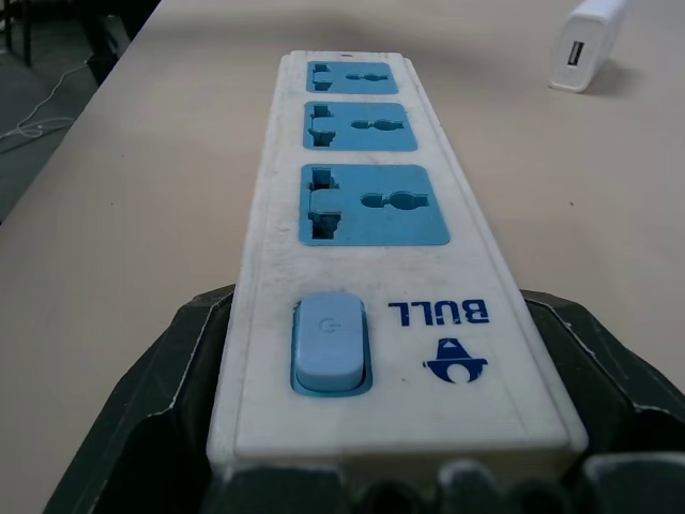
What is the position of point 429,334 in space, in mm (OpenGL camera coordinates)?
(15, -13, -69)

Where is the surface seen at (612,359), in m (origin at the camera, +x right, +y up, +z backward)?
(0.042, -0.016, -0.064)

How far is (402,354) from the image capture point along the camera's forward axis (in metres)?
0.066

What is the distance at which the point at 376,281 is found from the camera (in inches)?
3.02

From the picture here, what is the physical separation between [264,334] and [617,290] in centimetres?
11.8

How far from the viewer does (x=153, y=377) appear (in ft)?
0.199

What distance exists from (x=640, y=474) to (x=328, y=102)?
0.116 m

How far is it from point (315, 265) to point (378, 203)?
1.12 inches

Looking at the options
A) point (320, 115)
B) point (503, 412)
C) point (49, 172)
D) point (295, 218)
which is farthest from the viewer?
point (49, 172)

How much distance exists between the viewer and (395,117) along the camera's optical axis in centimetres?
12.6

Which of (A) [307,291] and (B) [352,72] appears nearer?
(A) [307,291]

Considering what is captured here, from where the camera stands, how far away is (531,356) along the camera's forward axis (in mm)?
66

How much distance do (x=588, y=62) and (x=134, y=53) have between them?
27.7cm

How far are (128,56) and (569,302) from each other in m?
0.304

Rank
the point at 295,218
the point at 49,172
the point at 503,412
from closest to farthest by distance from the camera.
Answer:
the point at 503,412, the point at 295,218, the point at 49,172

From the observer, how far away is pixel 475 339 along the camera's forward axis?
6.8 centimetres

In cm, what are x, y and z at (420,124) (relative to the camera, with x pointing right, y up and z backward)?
(2.4, 3.9, -12.3)

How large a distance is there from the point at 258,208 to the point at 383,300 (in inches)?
1.41

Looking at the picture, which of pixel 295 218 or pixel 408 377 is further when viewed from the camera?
pixel 295 218

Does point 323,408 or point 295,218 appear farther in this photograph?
point 295,218

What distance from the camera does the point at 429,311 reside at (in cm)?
7.2

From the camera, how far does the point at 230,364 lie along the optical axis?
6.4 cm

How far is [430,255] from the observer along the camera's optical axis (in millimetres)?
82
